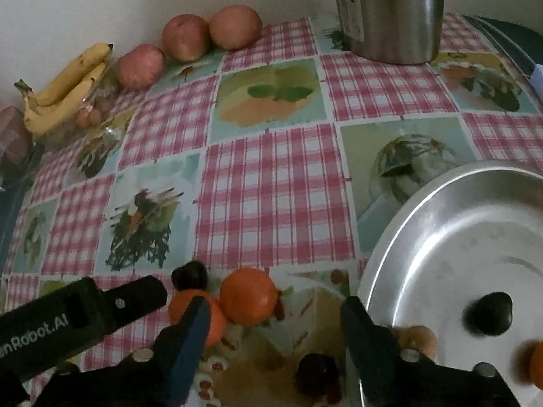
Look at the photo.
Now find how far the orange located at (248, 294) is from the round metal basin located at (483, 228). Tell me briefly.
Around 6.7 in, point to point.
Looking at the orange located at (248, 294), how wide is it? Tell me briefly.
Just about 1.4 in.
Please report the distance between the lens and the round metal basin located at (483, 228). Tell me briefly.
6.1 in from the camera.
